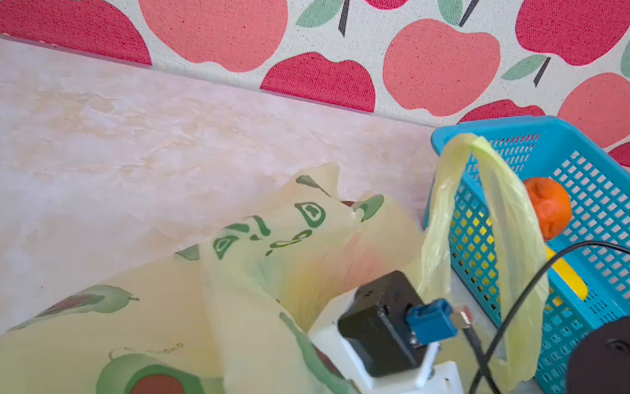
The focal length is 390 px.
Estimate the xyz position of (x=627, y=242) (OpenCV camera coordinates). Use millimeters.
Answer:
(370, 52, 455)

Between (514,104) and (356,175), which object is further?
(514,104)

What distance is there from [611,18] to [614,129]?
8.71 inches

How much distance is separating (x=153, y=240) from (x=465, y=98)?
0.532 meters

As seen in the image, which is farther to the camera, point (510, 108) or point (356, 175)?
point (510, 108)

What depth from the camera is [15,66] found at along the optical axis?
0.454 meters

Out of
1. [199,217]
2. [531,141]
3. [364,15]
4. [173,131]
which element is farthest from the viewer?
[364,15]

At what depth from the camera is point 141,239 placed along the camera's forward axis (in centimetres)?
34.6

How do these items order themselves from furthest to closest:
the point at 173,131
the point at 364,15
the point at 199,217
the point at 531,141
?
the point at 364,15
the point at 531,141
the point at 173,131
the point at 199,217

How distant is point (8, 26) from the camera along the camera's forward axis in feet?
1.691

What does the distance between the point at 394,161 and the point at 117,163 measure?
1.112 ft

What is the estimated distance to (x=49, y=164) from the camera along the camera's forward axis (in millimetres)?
375

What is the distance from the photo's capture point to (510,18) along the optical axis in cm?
58.5

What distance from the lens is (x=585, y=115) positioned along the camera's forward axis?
0.709 m

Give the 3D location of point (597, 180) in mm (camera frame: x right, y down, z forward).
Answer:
(348, -16, 483)

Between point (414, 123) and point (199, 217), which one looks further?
point (414, 123)

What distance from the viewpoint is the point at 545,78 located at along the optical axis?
25.69 inches

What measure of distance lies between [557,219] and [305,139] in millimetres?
308

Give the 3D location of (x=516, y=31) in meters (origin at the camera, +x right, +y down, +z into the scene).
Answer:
(0.296, -0.223, 0.599)

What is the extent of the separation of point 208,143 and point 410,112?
0.355 metres

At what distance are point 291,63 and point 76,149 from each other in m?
0.311

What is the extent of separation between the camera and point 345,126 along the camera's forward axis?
565 millimetres

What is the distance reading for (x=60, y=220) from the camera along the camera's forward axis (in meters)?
0.337
